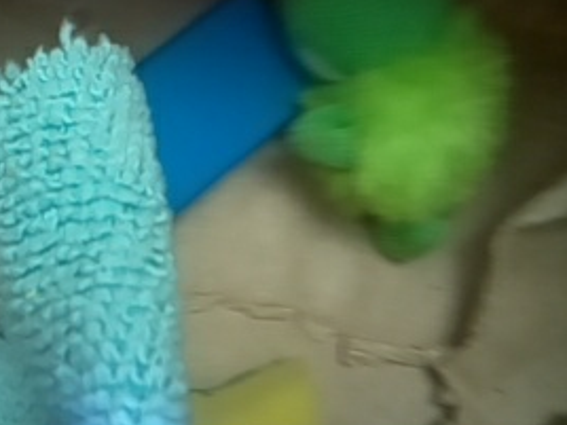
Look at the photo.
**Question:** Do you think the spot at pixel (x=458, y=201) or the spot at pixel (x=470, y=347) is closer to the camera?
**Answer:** spot at pixel (x=458, y=201)

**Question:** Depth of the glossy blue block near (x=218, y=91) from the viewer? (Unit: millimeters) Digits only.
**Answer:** 148

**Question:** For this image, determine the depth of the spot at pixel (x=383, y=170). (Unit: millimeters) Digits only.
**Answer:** 143

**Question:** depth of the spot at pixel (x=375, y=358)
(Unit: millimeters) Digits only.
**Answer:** 173

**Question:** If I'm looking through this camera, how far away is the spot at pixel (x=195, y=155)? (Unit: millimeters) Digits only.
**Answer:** 145

